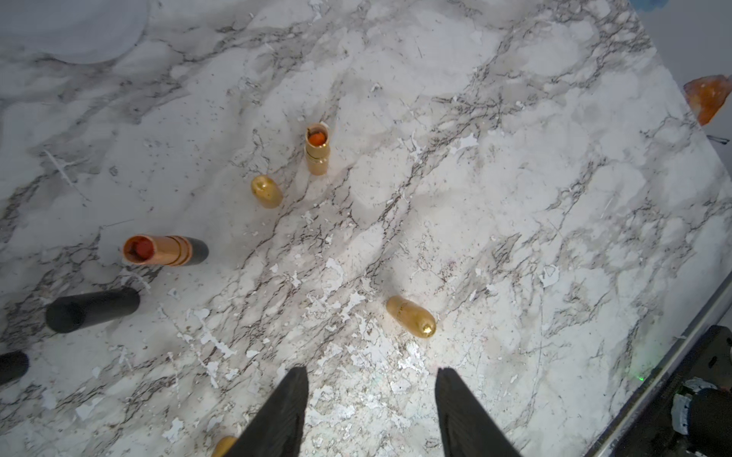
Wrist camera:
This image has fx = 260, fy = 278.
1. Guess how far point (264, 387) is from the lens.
approx. 20.5 cm
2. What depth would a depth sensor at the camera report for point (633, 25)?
approx. 31.2 cm
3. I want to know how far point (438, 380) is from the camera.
approx. 9.6 cm
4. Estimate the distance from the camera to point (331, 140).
approx. 23.0 cm
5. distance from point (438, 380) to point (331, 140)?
approx. 19.5 cm
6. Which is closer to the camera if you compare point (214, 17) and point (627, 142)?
point (214, 17)
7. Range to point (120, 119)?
approx. 19.9 cm
